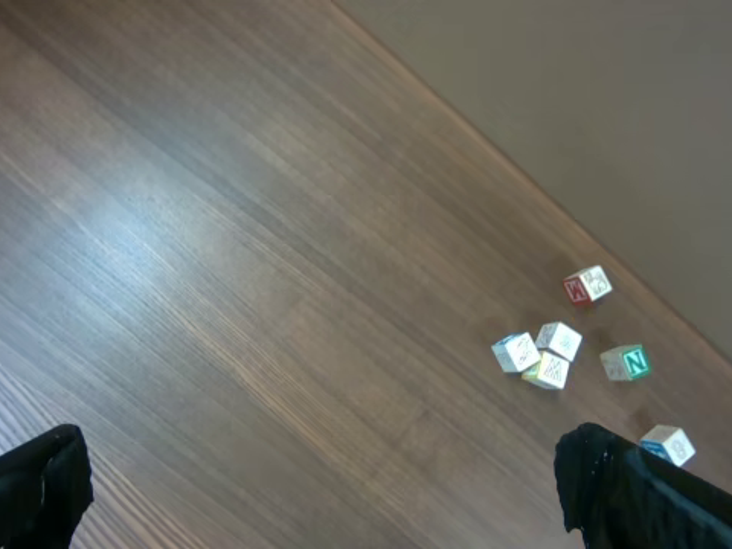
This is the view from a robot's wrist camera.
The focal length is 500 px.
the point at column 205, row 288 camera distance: 461 mm
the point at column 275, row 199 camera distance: 501 mm
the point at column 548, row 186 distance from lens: 588 mm
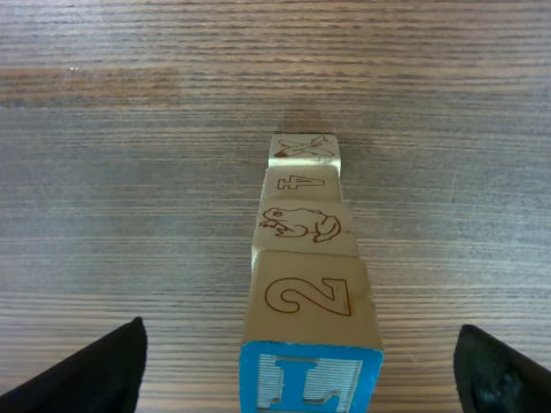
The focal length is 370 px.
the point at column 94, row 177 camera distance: 200 mm
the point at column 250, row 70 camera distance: 166 mm
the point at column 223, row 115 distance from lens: 178 mm
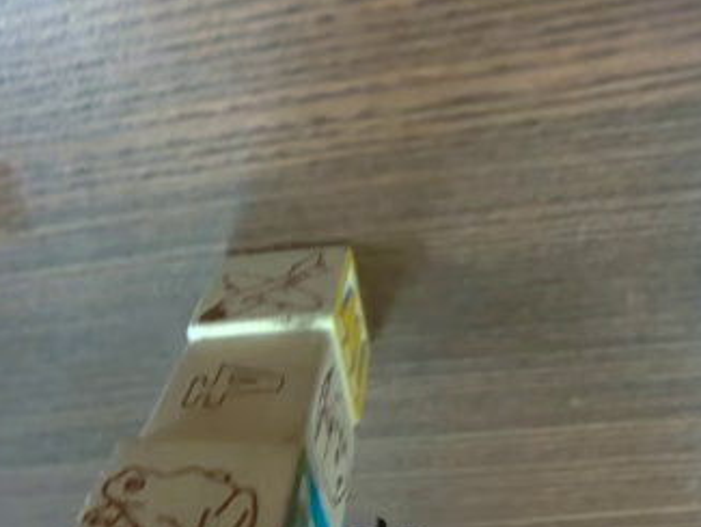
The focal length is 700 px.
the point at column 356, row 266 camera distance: 163 mm
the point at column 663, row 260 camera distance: 152 mm
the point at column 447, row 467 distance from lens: 192 mm
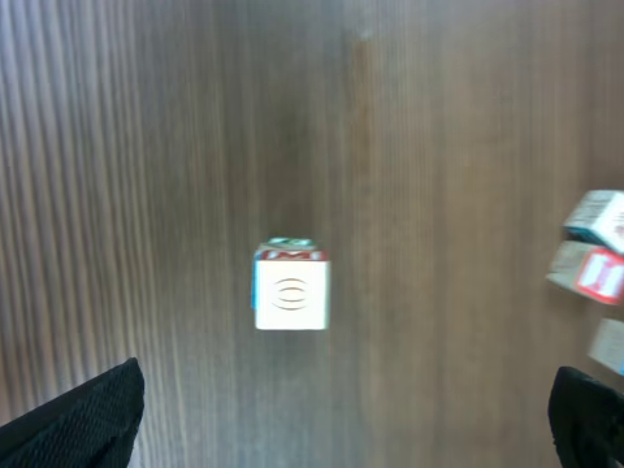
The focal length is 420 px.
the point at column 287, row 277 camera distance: 185 mm
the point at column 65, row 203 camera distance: 267 mm
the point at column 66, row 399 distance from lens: 78 mm
